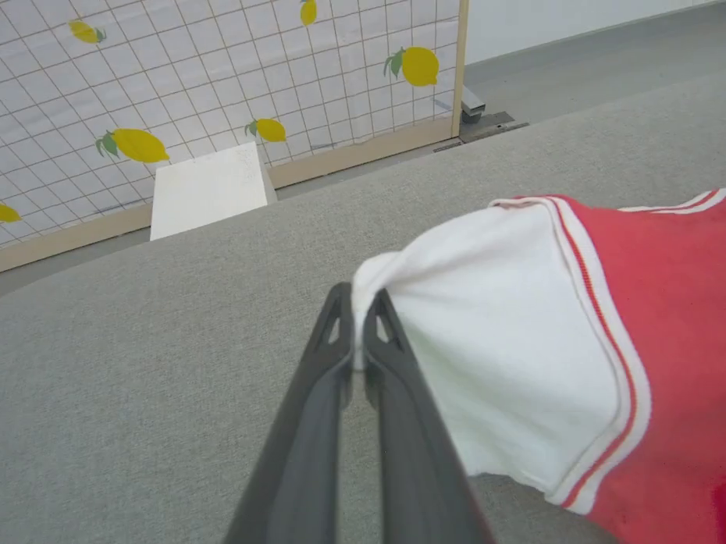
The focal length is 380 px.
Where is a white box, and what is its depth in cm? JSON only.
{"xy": [209, 188], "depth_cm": 73.2}
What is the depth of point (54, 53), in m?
0.589
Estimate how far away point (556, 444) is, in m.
0.132
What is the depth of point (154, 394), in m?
0.252
